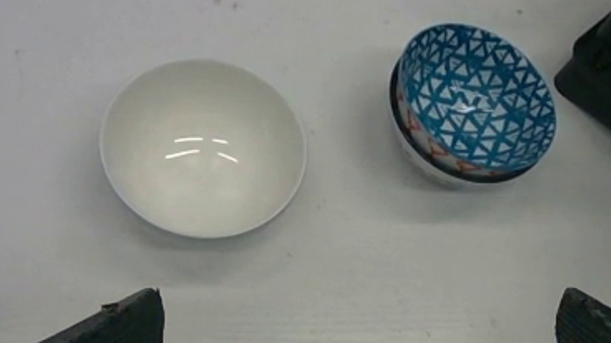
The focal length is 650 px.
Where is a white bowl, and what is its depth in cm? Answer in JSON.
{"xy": [202, 140], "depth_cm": 43.9}
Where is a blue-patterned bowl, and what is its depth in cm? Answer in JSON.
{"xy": [480, 99], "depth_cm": 48.7}
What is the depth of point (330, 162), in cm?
46.3
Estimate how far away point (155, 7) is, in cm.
46.9
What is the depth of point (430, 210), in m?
0.472
